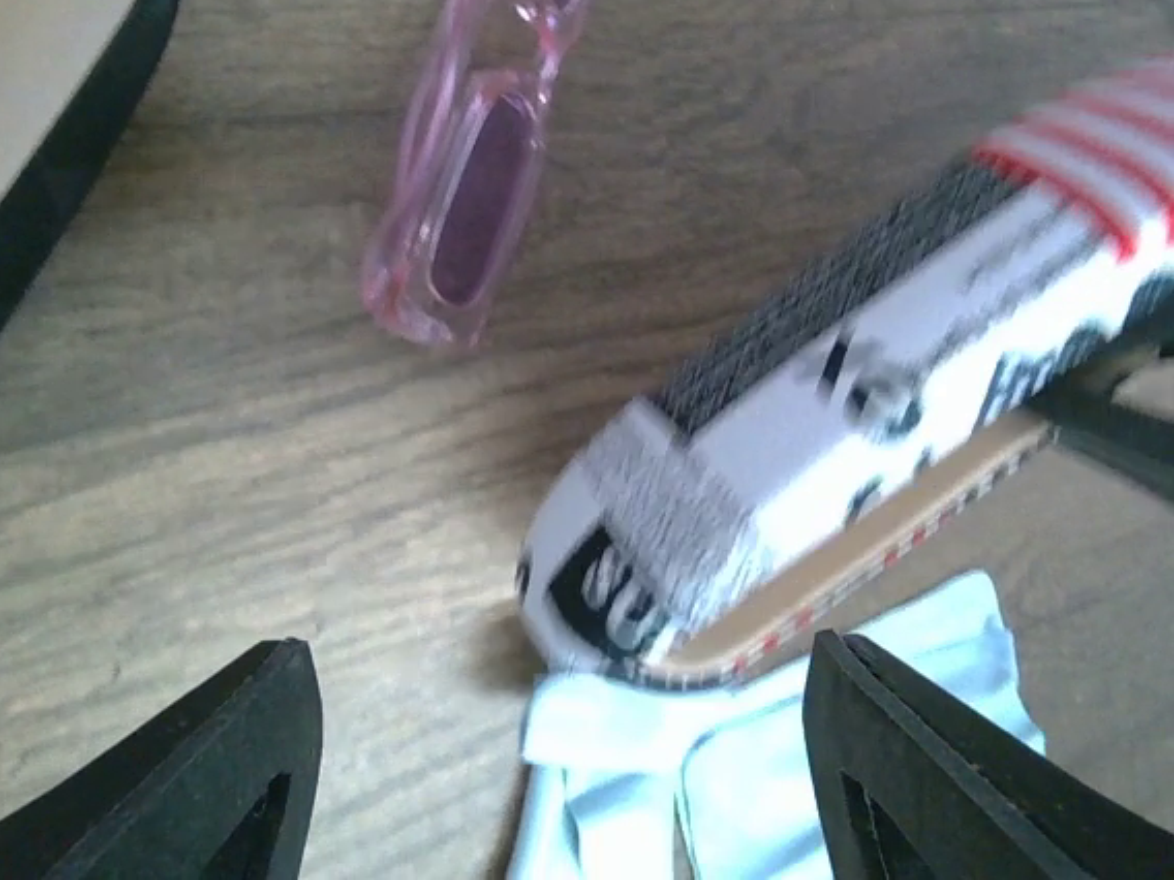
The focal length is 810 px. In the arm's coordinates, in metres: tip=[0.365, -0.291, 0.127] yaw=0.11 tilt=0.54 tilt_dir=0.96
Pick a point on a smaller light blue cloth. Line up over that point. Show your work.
Smaller light blue cloth: pixel (621, 757)
Going straight down, the gripper lands at: (390, 514)
Error right in the image ≈ 0.056 m
Error up in the image ≈ -0.068 m
Image right, in the arm's axes = (cos(yaw), sin(yaw)) = (cos(0.11), sin(0.11)) = (0.994, 0.110)
Image up, in the arm's axes = (-sin(yaw), cos(yaw)) = (-0.110, 0.994)
Move = error right × image right + error up × image up = 0.056 × (0.994, 0.110) + (-0.068) × (-0.110, 0.994) = (0.063, -0.061) m
New position = tip + move = (0.365, -0.291) + (0.063, -0.061) = (0.428, -0.352) m
Length of the move = √(0.063² + (-0.061)²) = 0.088 m
Lined up already (within 0.02 m)? 0.088 ≥ 0.02, so no
